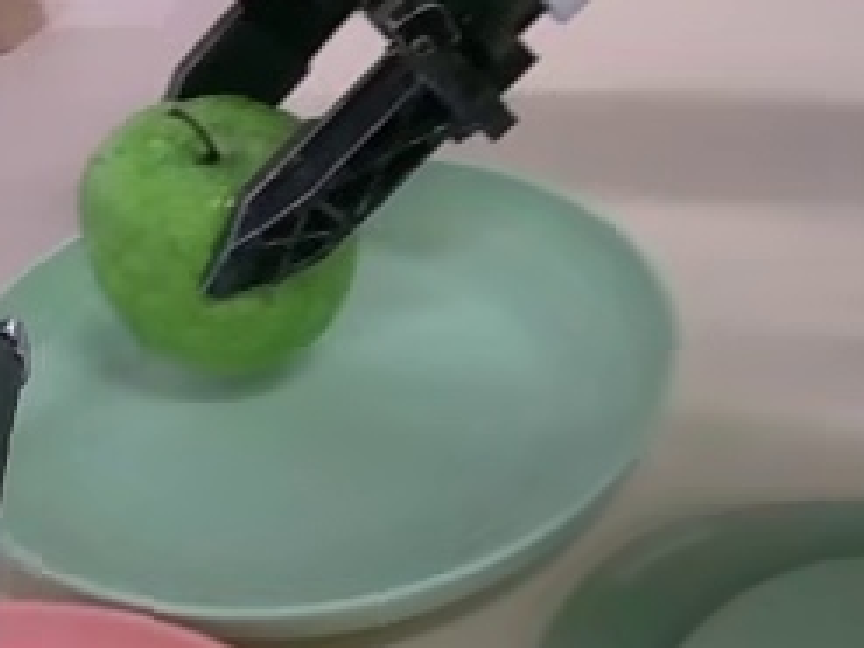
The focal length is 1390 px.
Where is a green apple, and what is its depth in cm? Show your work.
Pixel: (162, 180)
Endpoints: (154, 106), (270, 368)
Span in the image = √((270 − 154)² + (368 − 106)²) = 287 px
Actual span ≈ 7.4 cm
Distance = focal length × actual span / span in the image = 1390 × 7.4 / 287 = 35.8 cm
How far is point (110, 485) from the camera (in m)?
0.350
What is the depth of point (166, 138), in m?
0.352
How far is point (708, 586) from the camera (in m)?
0.300
